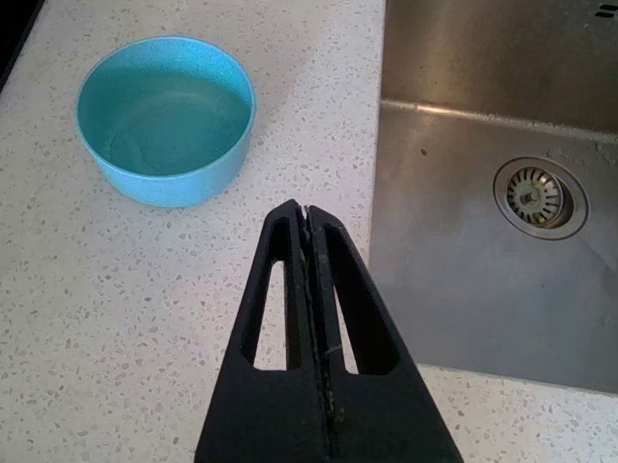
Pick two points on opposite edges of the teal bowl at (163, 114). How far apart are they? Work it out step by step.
Actual size ~ 12.0 cm
Endpoints: (146, 203), (179, 36)
Size in pixels = sqrt((179 - 146)**2 + (203 - 36)**2) = 170 px
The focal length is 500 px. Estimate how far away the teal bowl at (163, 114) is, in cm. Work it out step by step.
Depth = focal length * actual size / size in pixels = 500 * 12.0 / 170 = 35.3 cm
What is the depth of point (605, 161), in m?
0.56
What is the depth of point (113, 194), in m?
0.37
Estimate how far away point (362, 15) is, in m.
0.45
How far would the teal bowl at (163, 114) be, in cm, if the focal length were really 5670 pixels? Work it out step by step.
Depth = focal length * actual size / size in pixels = 5670 * 12.0 / 170 = 400.2 cm
